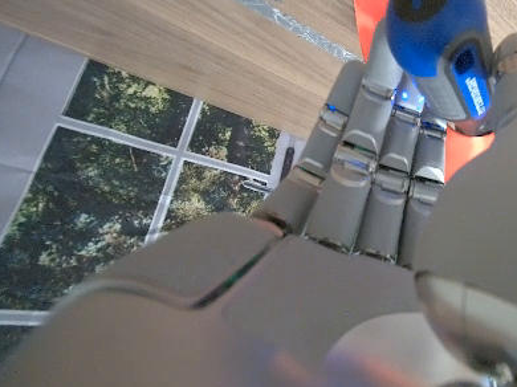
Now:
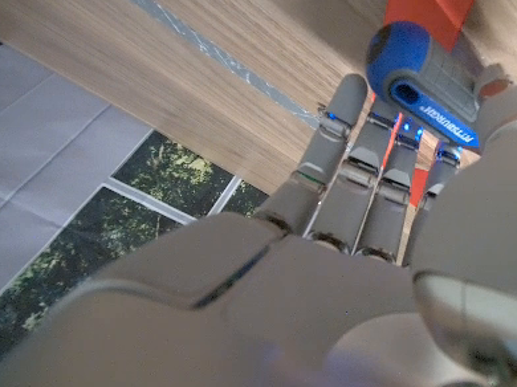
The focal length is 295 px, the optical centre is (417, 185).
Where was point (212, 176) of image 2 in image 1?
[171, 102]
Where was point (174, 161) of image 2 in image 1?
[124, 90]
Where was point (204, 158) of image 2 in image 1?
[156, 83]
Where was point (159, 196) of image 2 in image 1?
[123, 129]
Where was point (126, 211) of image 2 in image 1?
[94, 148]
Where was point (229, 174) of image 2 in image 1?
[188, 97]
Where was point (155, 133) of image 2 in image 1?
[92, 62]
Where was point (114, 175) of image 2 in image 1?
[65, 113]
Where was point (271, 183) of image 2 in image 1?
[235, 98]
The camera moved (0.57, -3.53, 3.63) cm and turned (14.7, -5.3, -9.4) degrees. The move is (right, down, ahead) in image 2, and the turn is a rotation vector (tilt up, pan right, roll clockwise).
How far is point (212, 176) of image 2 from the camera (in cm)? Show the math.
In image 1: (171, 102)
Lens distortion: small, but non-square pixels can throw off triangulation
Depth by eye ≈ 43.1 cm
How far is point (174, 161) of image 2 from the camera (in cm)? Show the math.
In image 1: (124, 90)
Lens distortion: small, but non-square pixels can throw off triangulation
Depth by eye ≈ 40.7 cm
